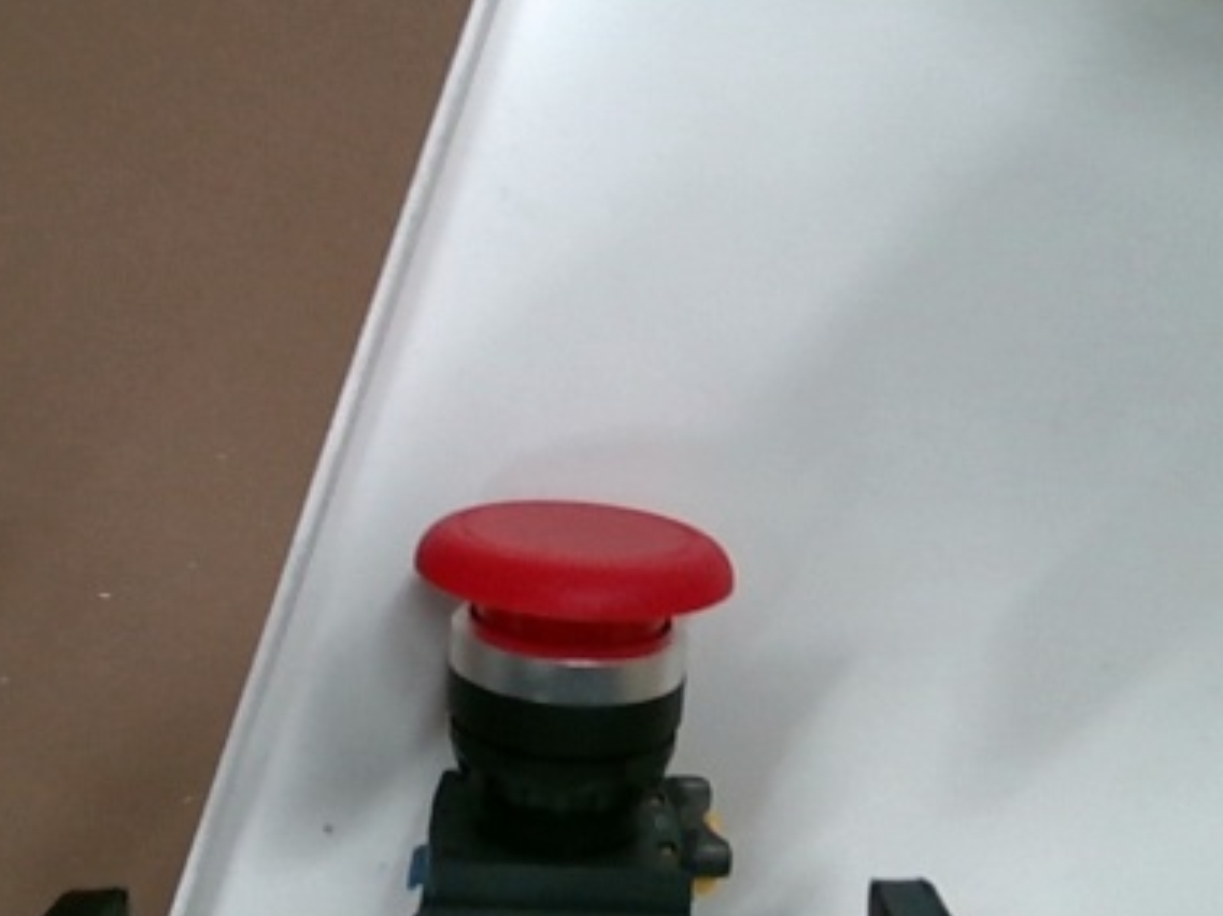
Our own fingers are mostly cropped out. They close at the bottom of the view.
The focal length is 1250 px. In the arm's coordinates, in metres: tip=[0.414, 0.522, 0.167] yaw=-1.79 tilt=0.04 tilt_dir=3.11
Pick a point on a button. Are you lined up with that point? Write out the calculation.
Button: pixel (559, 801)
Where the gripper would land: (499, 904)
Error right in the picture ≈ 0.008 m
Error up in the picture ≈ 0.019 m
Picture right, in the arm's axes = (cos(yaw), sin(yaw)) = (cos(-1.79), sin(-1.79)) = (-0.217, -0.976)
Picture up, in the arm's axes = (-sin(yaw), cos(yaw)) = (0.976, -0.217)
Move = error right × picture right + error up × picture up = 0.008 × (-0.217, -0.976) + 0.019 × (0.976, -0.217) = (0.017, -0.012) m
New position = tip + move = (0.414, 0.522) + (0.017, -0.012) = (0.431, 0.510) m
Distance to move = √(0.017² + (-0.012)²) = 0.021 m
Lined up (within 0.02 m)? 0.021 ≥ 0.02, so no
